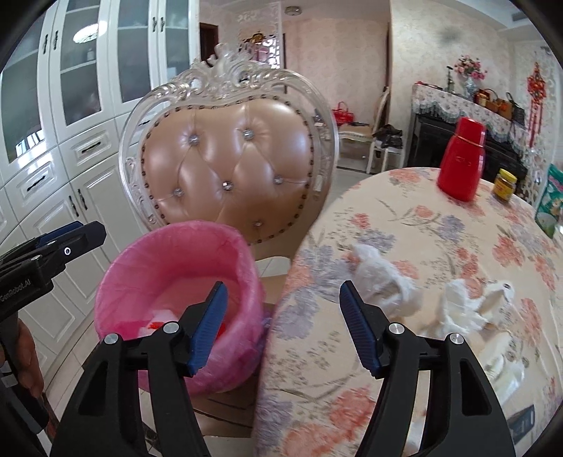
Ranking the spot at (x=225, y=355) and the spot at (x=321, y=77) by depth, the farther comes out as the spot at (x=321, y=77).
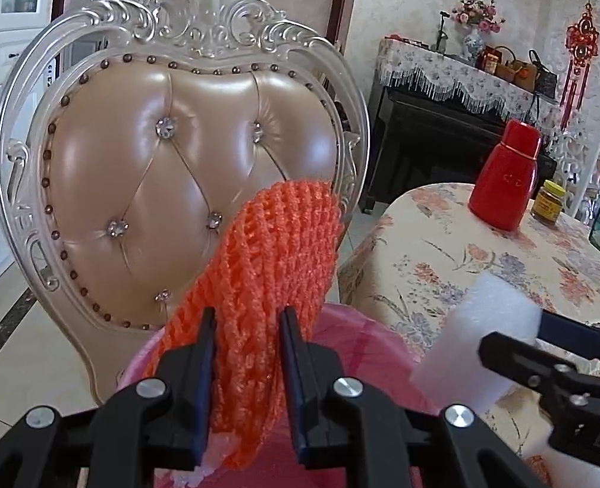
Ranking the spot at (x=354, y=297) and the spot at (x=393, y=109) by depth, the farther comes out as the spot at (x=393, y=109).
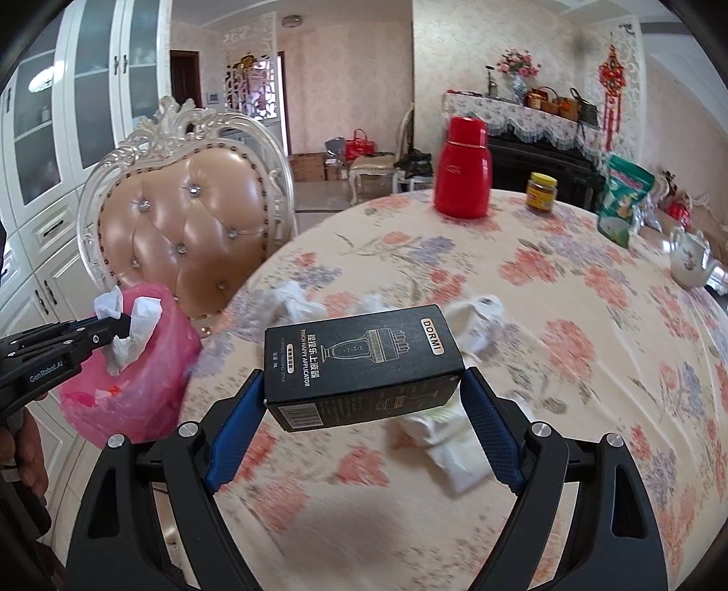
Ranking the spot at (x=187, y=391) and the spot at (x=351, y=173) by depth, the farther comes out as the spot at (x=351, y=173).
